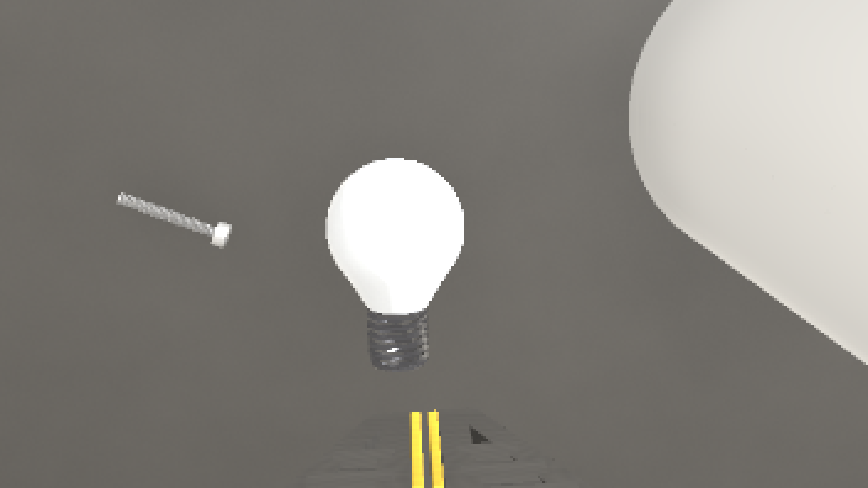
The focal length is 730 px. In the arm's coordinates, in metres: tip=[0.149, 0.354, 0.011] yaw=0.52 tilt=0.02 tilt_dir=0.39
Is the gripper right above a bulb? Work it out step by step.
Bulb: at (395, 252)
Spot straight below the gripper: (410, 272)
Gap right in the picture ≈ -0.003 m
Gap up in the picture ≈ 0.005 m
Picture right, in the arm's axes = (cos(yaw), sin(yaw)) = (cos(0.52), sin(0.52)) = (0.868, 0.497)
Picture up, in the arm's axes = (-sin(yaw), cos(yaw)) = (-0.497, 0.868)
Move = gap right × picture right + gap up × picture up = -0.003 × (0.868, 0.497) + 0.005 × (-0.497, 0.868) = (-0.005, 0.003) m
New position = tip + move = (0.149, 0.354) + (-0.005, 0.003) = (0.144, 0.357) m
Length of the move = √((-0.005)² + 0.003²) = 0.006 m
Lined up (within 0.02 m)? 0.006 < 0.02, so yes
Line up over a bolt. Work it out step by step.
Bolt: at (176, 218)
Spot straight below the gripper: (410, 272)
Gap right in the picture ≈ -0.054 m
Gap up in the picture ≈ 0.008 m
Picture right, in the arm's axes = (cos(yaw), sin(yaw)) = (cos(0.52), sin(0.52)) = (0.868, 0.497)
Picture up, in the arm's axes = (-sin(yaw), cos(yaw)) = (-0.497, 0.868)
Move = gap right × picture right + gap up × picture up = -0.054 × (0.868, 0.497) + 0.008 × (-0.497, 0.868) = (-0.051, -0.020) m
New position = tip + move = (0.149, 0.354) + (-0.051, -0.020) = (0.098, 0.334) m
Length of the move = √((-0.051)² + (-0.020)²) = 0.055 m
Lined up before the move (within 0.02 m)? 0.055 ≥ 0.02, so no
